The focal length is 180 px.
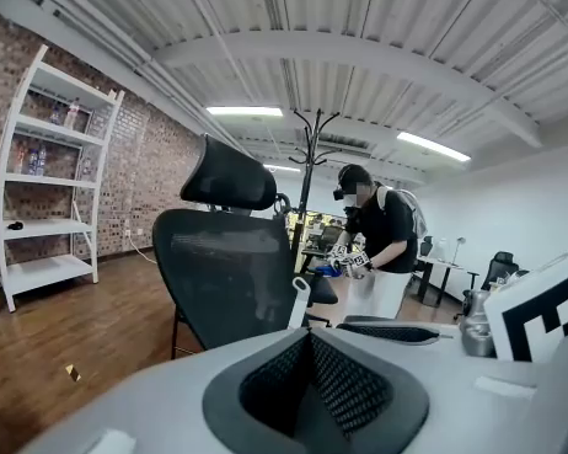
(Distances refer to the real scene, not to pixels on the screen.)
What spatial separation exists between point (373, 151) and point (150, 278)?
4.737 m

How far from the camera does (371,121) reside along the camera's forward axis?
2.834m

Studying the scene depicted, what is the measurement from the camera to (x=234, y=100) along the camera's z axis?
302.3cm

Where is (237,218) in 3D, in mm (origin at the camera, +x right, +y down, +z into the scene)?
(-121, -23, 484)

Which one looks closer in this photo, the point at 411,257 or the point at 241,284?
the point at 241,284

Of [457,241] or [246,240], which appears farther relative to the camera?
[457,241]

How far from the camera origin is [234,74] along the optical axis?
2.294 meters

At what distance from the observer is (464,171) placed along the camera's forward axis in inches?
110.35

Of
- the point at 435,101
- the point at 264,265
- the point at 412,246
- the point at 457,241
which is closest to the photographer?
the point at 264,265

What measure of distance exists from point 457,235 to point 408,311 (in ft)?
7.232

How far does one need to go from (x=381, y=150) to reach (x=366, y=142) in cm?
51.9

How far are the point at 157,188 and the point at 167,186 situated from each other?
8.59 inches

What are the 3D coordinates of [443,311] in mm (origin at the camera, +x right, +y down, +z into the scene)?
(2383, 1265, 2037)

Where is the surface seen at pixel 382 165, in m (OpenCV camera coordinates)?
(2.472, -1.603, 4.218)

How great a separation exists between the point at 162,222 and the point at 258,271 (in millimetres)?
269

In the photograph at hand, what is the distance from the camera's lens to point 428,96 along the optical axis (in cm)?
175.7

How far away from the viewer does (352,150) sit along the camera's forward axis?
12.127 feet

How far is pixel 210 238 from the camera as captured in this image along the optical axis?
1.258 feet

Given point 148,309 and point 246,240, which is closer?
point 246,240

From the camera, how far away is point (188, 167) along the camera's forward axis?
3410 mm

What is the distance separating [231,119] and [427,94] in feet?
11.418

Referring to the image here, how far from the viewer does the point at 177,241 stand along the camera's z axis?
0.311m

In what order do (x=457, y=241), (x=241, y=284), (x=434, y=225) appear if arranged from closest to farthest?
1. (x=241, y=284)
2. (x=457, y=241)
3. (x=434, y=225)
